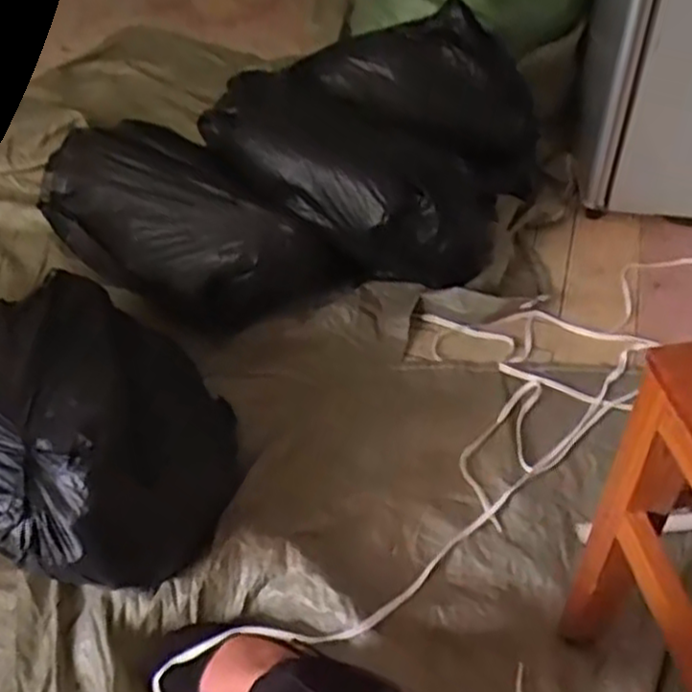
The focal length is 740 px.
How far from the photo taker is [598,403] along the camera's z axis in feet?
3.583

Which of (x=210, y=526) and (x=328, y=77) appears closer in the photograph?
(x=210, y=526)

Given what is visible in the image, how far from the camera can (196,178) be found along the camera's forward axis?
1.175m

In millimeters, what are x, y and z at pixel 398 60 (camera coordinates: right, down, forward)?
(101, -553, 1441)

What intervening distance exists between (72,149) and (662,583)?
1.072 m

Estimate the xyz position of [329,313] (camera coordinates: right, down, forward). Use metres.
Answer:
(-0.027, -0.052, 1.197)

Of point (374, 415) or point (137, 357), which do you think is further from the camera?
point (374, 415)

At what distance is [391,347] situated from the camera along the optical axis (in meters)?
1.176

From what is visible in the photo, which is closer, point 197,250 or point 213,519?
point 213,519

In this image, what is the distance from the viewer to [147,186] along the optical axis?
3.898ft

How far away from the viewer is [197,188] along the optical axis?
116.5 cm

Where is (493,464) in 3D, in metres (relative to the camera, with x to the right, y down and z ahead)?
(0.198, 0.159, 0.997)

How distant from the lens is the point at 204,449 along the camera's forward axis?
88.1 cm

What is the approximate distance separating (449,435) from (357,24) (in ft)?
3.103

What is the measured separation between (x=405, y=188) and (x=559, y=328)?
1.179 ft

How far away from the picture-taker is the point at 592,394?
43.77 inches

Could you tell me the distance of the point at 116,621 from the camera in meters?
0.810

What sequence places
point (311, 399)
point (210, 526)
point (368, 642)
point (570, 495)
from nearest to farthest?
point (368, 642)
point (210, 526)
point (570, 495)
point (311, 399)

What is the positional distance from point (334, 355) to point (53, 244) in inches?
22.71

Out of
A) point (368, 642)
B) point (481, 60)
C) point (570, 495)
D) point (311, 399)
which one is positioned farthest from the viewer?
point (481, 60)

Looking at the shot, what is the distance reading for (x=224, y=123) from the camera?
1.154m

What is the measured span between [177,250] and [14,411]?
0.451m

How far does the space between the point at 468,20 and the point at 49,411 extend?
2.958 feet
